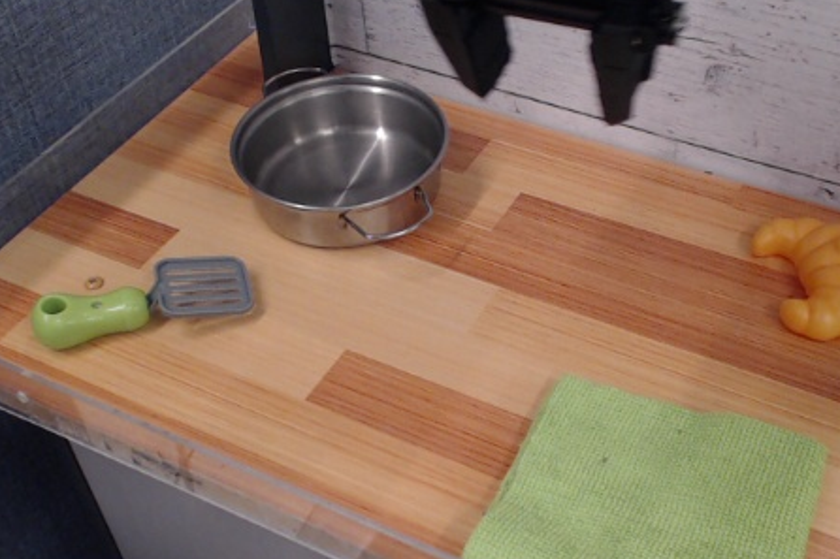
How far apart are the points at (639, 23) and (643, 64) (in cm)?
4.0
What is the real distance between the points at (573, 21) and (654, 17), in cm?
2.9
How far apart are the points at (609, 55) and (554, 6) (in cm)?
2.6
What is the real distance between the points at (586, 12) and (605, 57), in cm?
1.6
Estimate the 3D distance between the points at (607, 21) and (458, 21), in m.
0.058
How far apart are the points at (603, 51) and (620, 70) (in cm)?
0.9
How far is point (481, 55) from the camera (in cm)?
41.9
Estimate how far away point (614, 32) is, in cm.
36.5
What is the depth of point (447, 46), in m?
0.410
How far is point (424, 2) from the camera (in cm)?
39.4
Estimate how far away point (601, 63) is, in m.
0.379
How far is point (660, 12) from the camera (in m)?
0.364
